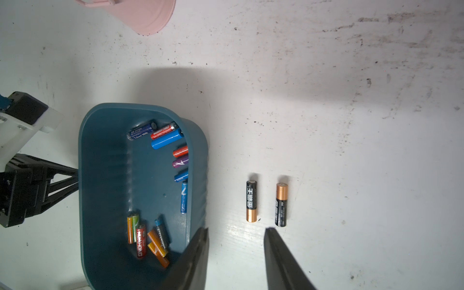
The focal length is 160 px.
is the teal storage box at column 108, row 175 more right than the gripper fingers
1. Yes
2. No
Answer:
2.
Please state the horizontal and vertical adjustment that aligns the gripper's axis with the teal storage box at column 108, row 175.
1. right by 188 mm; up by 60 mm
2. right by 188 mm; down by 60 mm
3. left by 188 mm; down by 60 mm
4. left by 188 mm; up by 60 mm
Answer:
3.
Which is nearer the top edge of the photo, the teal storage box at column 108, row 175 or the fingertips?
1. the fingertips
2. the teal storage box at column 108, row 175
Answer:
2.
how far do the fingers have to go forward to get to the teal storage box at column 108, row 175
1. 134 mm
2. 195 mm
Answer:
1.
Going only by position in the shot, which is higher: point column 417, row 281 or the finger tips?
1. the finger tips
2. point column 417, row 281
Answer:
1.
